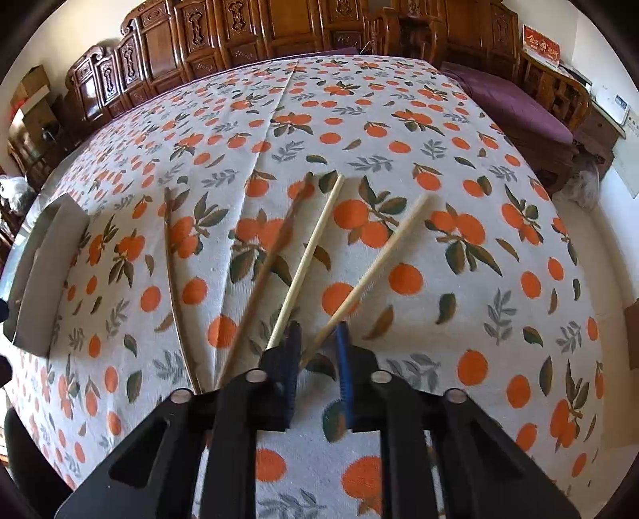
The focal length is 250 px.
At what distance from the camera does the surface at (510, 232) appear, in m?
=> 0.15 m
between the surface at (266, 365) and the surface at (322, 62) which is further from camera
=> the surface at (322, 62)
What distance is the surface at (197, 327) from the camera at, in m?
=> 0.14 m
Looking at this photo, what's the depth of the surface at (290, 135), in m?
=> 0.22 m
